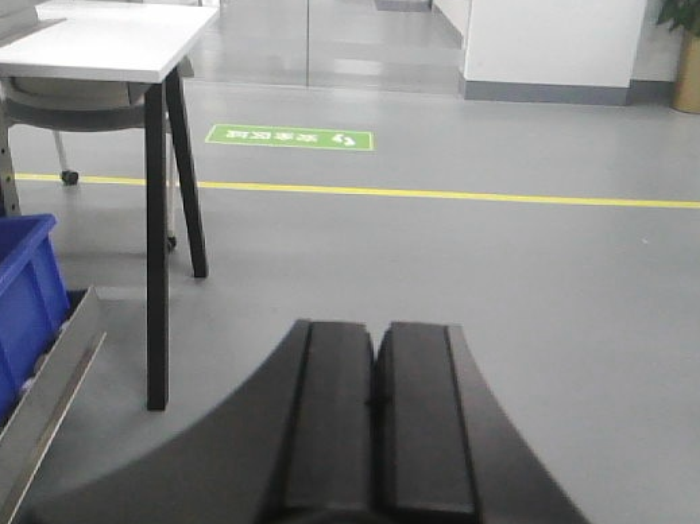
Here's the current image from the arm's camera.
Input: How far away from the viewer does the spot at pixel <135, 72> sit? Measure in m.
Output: 1.067
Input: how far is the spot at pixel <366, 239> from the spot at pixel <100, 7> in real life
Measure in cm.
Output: 103.5
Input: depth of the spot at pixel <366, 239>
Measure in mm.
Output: 2198
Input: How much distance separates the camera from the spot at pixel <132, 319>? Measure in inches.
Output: 68.6
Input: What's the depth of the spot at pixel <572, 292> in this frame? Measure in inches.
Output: 76.7
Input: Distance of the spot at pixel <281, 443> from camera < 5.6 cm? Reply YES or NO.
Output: NO
